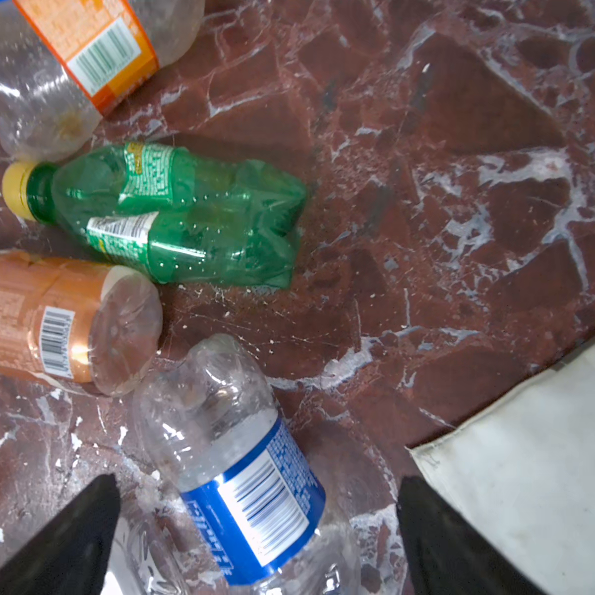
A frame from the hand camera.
(1) If something were placed exactly halfway between the brown bottle @ (11, 314) and the crushed green bottle @ (182, 216), would it appear to the right of the brown bottle @ (11, 314)?
a: yes
b: no
Solution: a
(2) If the crushed green bottle @ (182, 216) were packed so it is in the same image column as the brown bottle @ (11, 314), would that mean pushing it left?
a: no
b: yes
Solution: b
